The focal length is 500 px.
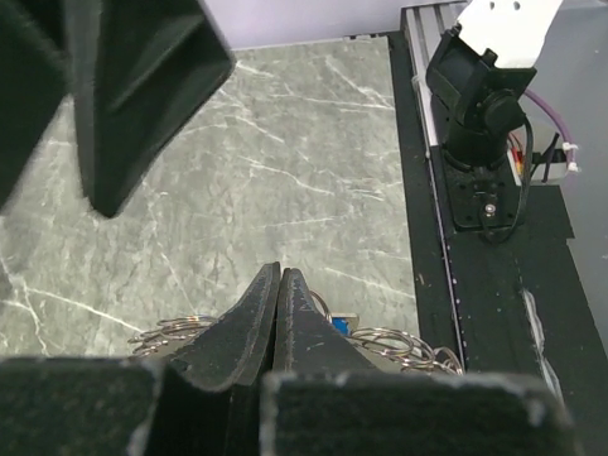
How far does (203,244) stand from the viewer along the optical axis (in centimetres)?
53.6

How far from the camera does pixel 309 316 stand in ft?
0.34

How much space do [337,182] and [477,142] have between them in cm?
15.5

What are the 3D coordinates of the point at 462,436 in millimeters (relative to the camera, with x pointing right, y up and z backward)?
(10, -13, -31)

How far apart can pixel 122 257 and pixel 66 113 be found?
0.923 feet

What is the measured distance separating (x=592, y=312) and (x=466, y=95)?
0.731 feet

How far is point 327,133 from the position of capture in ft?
1.98

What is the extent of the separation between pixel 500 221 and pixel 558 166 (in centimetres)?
10.3

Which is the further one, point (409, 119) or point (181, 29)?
point (409, 119)

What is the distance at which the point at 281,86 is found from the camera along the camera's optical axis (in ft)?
2.17

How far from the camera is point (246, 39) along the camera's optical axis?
0.76m

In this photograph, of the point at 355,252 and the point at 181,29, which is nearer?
the point at 181,29

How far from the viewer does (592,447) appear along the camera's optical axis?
378mm

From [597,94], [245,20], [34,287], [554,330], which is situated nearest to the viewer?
[554,330]

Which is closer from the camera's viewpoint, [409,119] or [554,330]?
[554,330]

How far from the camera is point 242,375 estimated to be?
72mm

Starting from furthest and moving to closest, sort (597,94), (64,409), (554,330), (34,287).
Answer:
1. (597,94)
2. (34,287)
3. (554,330)
4. (64,409)

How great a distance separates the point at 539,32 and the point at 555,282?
0.727 ft

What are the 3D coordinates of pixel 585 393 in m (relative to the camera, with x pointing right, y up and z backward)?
(0.229, -0.134, -0.400)

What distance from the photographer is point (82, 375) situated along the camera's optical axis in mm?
34

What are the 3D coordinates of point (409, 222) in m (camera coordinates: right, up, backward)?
(0.111, 0.005, -0.521)

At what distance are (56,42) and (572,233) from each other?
0.47 metres

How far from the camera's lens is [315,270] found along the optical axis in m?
0.50
